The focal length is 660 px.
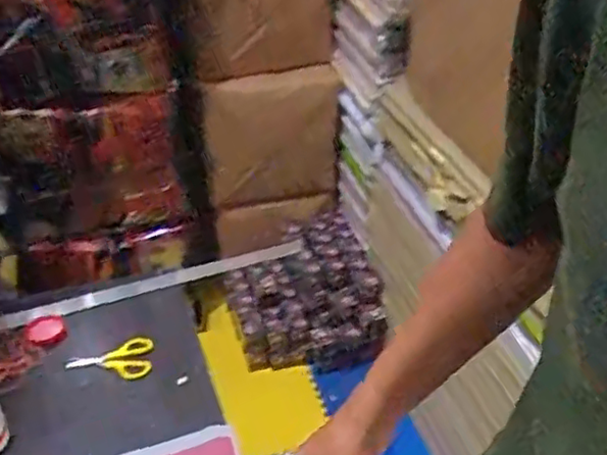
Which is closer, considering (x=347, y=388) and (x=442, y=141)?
(x=442, y=141)

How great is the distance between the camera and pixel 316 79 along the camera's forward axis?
6.259ft

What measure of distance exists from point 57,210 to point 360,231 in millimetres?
819

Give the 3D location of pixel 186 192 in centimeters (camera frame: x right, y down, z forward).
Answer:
(-30.6, -9.2, 172.2)

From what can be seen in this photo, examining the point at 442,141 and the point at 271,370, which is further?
the point at 271,370

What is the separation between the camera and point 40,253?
5.508 feet

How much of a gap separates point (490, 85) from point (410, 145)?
24.7 centimetres

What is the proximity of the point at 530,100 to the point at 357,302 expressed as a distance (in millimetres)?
1462

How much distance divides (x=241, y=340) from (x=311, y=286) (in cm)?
24.3

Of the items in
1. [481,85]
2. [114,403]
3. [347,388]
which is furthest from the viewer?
[347,388]

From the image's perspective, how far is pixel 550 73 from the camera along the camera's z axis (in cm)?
30.4

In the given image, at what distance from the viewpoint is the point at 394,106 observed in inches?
59.33

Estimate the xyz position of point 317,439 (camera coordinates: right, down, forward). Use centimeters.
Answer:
(1.3, 19.5, 60.4)

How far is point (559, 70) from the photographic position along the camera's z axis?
303 mm

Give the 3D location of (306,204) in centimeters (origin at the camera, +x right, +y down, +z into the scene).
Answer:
(1.0, -7.2, 207.8)

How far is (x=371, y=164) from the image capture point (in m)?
1.610

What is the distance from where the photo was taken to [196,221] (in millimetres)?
1827

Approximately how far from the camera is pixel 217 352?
1789mm

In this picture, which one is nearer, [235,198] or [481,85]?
[481,85]

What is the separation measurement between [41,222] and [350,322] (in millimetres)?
818

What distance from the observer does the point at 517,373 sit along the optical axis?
2.589ft

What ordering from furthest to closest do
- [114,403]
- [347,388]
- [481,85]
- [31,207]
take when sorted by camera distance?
[347,388] → [31,207] → [481,85] → [114,403]

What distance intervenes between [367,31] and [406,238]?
1.765 ft
